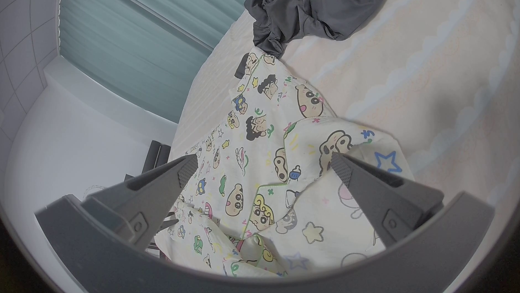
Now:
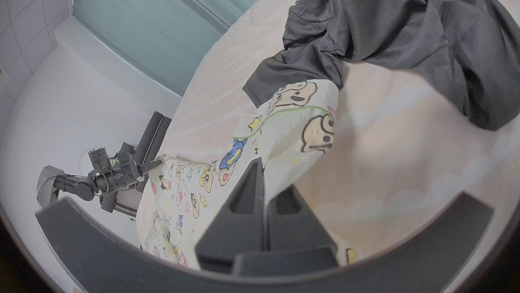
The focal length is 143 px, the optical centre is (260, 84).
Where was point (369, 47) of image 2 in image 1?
[289, 32]
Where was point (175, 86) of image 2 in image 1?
[169, 114]
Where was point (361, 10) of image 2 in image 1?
[278, 17]
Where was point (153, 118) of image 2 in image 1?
[151, 147]
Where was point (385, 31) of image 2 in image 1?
[292, 22]
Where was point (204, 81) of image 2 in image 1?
[201, 93]
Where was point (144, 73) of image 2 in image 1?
[136, 105]
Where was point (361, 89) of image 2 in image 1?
[290, 50]
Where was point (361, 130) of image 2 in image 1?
[291, 65]
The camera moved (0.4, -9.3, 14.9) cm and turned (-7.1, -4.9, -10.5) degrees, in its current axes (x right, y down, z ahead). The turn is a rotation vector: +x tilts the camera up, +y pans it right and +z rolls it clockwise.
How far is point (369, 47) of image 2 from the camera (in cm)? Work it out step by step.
Same point in image 1: (289, 32)
Lens distortion: too large to triangulate
Depth by eye ≈ 11.0 cm
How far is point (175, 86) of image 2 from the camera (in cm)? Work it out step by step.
Same point in image 1: (169, 114)
Lens distortion: too large to triangulate
Depth by eye ≈ 216.4 cm
